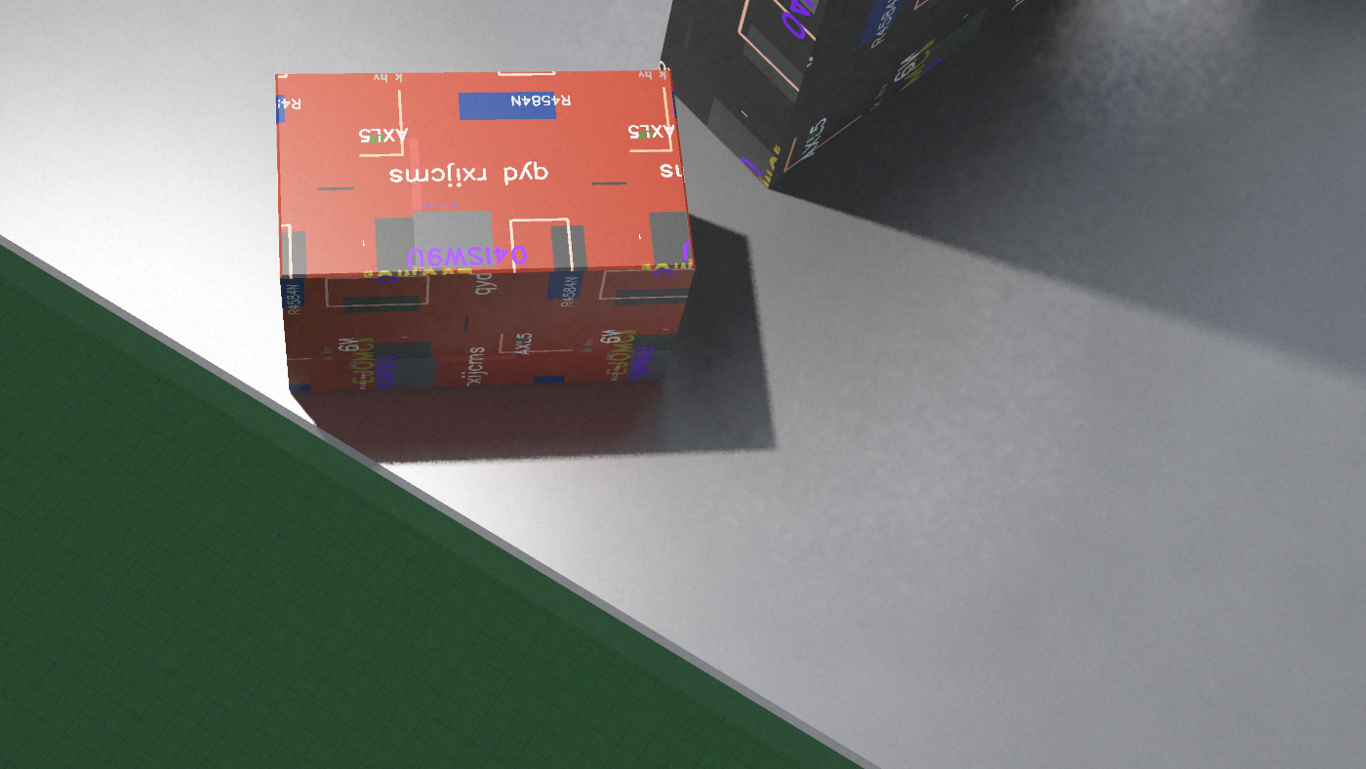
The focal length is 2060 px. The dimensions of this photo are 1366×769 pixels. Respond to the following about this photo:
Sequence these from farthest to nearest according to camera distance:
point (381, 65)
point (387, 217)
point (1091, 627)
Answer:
point (381, 65)
point (1091, 627)
point (387, 217)

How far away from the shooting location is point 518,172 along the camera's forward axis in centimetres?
58.6

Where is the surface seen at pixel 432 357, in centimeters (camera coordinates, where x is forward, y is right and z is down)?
(61.4, -7.4, -0.8)

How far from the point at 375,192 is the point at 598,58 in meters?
0.143

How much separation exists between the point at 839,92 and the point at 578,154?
10.8 centimetres

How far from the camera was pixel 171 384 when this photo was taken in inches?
63.02

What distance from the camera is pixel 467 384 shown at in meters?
0.632

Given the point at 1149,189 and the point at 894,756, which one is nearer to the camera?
the point at 894,756

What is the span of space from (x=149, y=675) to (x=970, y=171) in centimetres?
97.9

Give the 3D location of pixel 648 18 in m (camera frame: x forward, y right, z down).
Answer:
(0.705, -0.012, -0.125)

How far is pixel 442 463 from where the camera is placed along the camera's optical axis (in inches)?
24.48

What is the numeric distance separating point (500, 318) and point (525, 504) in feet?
0.196

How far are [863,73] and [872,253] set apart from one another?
0.192 ft

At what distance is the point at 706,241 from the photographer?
26.32 inches

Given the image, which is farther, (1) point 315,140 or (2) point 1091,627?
(2) point 1091,627

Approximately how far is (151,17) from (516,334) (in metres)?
0.180

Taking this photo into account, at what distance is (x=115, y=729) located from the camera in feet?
4.845

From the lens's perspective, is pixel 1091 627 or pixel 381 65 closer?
pixel 1091 627

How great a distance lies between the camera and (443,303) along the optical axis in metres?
0.584

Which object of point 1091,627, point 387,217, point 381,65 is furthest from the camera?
point 381,65

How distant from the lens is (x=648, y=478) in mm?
629

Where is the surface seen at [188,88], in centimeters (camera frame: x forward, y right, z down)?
(66.8, -16.0, -9.6)

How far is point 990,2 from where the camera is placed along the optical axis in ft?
2.302
